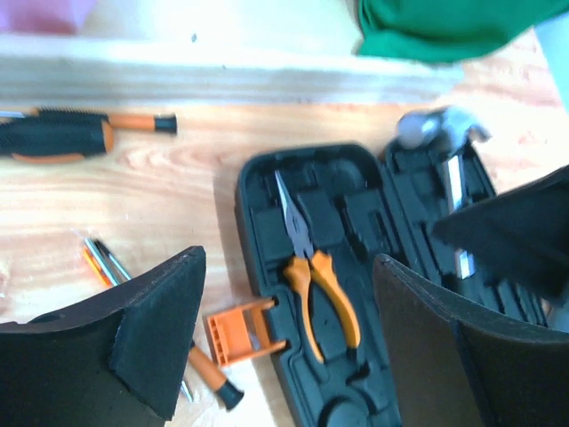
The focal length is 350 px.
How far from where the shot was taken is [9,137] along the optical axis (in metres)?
0.207

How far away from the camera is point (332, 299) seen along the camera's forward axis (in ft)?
0.901

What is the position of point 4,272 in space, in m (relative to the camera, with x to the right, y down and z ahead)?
(-0.173, 0.034, 0.208)

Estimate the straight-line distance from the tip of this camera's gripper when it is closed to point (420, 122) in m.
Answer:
0.112

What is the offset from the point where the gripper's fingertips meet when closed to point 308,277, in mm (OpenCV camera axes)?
(14, 28, 113)

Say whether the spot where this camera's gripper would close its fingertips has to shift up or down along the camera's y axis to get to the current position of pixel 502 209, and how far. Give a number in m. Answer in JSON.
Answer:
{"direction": "up", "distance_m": 0.022}

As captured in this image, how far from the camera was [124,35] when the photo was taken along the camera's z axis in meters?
0.282

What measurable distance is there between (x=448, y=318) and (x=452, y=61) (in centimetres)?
36.1

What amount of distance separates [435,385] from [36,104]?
0.944 ft

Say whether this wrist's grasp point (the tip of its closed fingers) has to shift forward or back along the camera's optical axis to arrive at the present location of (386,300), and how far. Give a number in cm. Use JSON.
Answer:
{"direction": "back", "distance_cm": 2.2}

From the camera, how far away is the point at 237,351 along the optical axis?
0.803ft

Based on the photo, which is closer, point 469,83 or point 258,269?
point 258,269

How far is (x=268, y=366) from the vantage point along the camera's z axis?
0.847 feet

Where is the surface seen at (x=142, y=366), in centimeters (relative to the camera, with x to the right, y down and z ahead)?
(-3.9, 3.9, 9.0)

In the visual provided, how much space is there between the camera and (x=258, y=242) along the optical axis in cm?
24.7

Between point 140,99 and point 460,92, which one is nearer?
point 140,99

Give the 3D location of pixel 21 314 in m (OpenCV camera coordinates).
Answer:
(-0.161, 0.059, 0.205)

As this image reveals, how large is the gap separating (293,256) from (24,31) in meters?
0.226

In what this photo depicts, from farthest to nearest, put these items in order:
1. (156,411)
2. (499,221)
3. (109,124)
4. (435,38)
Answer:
(435,38) → (109,124) → (499,221) → (156,411)

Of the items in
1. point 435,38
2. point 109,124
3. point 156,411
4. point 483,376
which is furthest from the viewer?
point 435,38

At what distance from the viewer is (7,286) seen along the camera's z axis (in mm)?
206

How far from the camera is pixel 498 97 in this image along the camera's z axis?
1.708 feet

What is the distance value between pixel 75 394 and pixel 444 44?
0.431 m

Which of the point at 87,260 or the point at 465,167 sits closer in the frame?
the point at 87,260

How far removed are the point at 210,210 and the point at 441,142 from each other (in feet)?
0.567

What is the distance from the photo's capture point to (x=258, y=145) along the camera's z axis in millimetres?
312

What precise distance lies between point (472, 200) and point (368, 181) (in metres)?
0.144
